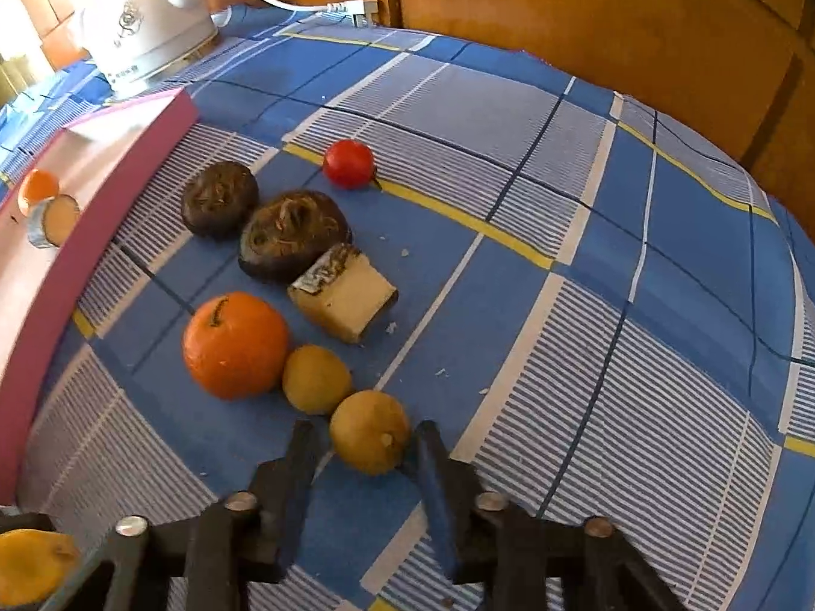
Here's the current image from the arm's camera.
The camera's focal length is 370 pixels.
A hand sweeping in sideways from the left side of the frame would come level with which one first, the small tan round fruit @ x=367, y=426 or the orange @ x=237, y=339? The orange.
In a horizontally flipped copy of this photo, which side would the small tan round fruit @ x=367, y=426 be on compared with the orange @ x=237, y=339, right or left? Left.
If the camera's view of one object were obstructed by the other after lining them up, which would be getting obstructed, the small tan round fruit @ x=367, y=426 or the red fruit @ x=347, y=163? The red fruit.
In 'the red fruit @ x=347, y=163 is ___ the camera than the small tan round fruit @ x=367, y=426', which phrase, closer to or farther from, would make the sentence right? Farther from.
